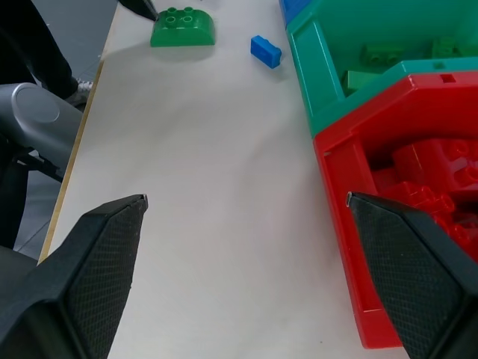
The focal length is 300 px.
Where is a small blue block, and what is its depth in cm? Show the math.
Pixel: (269, 54)
Opposite edges: (260, 59), (271, 43)
Span in pixels = √((271 - 260)² + (59 - 43)²) = 19 px
Real span ≈ 1.7 cm
Distance = focal length × real span / span in pixels = 300 × 1.7 / 19 = 26.8 cm
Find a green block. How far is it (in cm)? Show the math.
Pixel: (188, 26)
Opposite edges: (153, 27), (214, 25)
Span in pixels = √((214 - 153)² + (27 - 25)²) = 61 px
Real span ≈ 6.0 cm
Distance = focal length × real span / span in pixels = 300 × 6.0 / 61 = 29.5 cm
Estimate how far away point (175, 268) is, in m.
0.181
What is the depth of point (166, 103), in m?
0.253
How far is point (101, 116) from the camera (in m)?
0.246
